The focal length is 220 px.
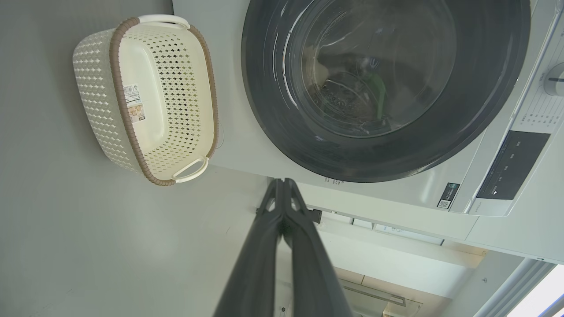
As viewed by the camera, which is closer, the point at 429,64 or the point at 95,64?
the point at 95,64

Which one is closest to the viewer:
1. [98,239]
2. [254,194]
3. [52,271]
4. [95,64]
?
[95,64]

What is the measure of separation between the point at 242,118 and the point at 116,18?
0.317 m

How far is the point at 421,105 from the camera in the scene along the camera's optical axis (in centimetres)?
40.3

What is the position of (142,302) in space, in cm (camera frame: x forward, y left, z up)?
(54.9, 37.1, -39.4)

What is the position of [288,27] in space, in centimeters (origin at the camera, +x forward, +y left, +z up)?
(41.8, -1.2, 25.0)

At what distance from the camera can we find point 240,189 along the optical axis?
1.085 meters

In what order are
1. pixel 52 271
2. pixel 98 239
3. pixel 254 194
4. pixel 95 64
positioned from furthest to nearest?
pixel 254 194, pixel 98 239, pixel 52 271, pixel 95 64

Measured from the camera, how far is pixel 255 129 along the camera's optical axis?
51.9 centimetres

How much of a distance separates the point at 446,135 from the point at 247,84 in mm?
393

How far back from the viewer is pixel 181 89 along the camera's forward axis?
0.481 metres

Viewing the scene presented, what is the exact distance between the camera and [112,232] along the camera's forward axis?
45.4 cm

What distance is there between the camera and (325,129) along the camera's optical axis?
0.478m

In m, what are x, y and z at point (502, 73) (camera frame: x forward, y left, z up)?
(0.329, -0.354, 0.130)

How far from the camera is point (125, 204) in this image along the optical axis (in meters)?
0.480

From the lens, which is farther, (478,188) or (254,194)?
(254,194)

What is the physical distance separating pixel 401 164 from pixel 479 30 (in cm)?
25.3

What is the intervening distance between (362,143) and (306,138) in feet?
0.394

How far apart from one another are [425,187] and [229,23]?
0.549m

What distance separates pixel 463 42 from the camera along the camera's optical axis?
342 millimetres

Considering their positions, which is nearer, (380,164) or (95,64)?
(95,64)

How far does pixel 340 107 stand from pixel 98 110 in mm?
428

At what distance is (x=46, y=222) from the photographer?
33.6 centimetres
